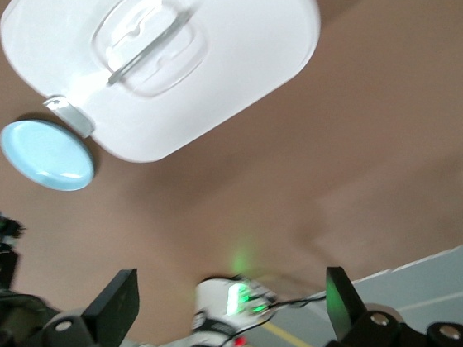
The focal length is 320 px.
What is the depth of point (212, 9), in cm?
31.7
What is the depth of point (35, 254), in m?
0.966
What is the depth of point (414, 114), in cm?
53.6
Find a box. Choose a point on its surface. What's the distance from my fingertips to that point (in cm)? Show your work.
Where the fingertips would meet: at (232, 273), depth ≈ 16.4 cm
Box: at (226, 49), depth ≈ 34.2 cm
Ahead = object depth − fingertip depth = 34.2 − 16.4 = 17.8 cm
Right of the fingertips ≈ -1.7 cm
Down from the fingertips ≈ -17.5 cm
Total distance = √(ahead² + right² + down²) = √(17.8² + (-1.7)² + (-17.5)²) = 25.0 cm
